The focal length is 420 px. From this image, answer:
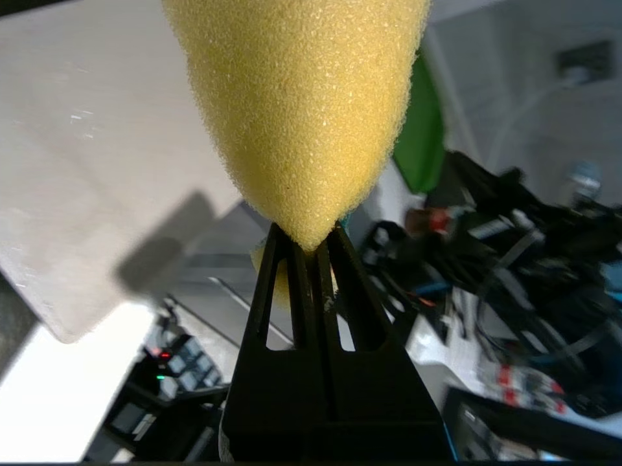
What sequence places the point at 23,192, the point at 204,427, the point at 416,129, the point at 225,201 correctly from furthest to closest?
the point at 416,129 → the point at 204,427 → the point at 225,201 → the point at 23,192

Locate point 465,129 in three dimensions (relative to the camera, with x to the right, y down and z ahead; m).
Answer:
(0.393, -0.267, 1.131)

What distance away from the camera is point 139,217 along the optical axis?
40.6cm

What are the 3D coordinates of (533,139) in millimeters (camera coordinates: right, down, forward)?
(545, -231, 1100)

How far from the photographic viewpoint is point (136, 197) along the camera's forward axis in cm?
40.4

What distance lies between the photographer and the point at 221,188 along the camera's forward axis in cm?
49.9

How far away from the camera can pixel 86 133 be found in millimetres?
368

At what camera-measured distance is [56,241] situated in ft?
1.115

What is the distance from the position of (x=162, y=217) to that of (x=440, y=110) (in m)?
0.852

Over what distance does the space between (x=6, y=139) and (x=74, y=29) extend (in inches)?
5.11

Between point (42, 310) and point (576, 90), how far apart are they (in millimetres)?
1091

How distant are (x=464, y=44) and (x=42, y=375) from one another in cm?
99.6

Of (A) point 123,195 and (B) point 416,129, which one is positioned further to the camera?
(B) point 416,129

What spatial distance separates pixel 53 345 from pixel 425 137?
0.879m

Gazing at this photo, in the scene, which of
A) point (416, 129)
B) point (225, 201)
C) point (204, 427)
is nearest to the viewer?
point (225, 201)

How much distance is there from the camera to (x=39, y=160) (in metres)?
0.332

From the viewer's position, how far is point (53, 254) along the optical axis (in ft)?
1.106

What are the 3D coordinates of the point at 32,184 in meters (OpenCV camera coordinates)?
(-0.230, -0.040, 0.326)

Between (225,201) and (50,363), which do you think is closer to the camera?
(50,363)

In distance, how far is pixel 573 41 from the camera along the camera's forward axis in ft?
2.938

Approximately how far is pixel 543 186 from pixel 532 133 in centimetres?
19.0

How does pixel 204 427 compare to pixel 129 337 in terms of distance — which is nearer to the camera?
pixel 129 337

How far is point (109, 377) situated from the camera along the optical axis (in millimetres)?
376
